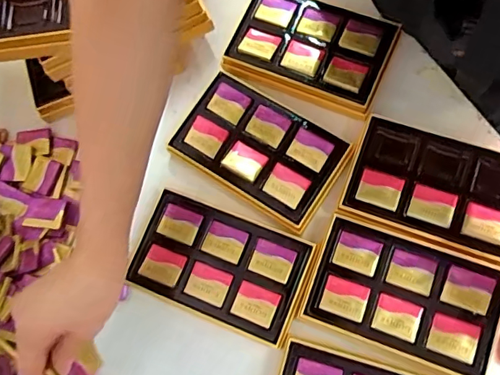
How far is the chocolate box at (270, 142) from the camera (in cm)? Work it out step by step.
Edge pixels: (194, 106), (328, 192)
Actual size ≈ 16.1 cm
Size in the image = √((328 − 194)² + (192 − 106)²) = 159 px
Focal length ≈ 490 px
Depth = focal length × actual size / size in the image = 490 × 16.1 / 159 = 49.6 cm
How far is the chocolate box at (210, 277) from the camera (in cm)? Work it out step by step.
Edge pixels: (141, 238), (299, 299)
Actual size ≈ 16.1 cm
Size in the image = √((299 − 141)² + (299 − 238)²) = 169 px
Depth = focal length × actual size / size in the image = 490 × 16.1 / 169 = 46.7 cm
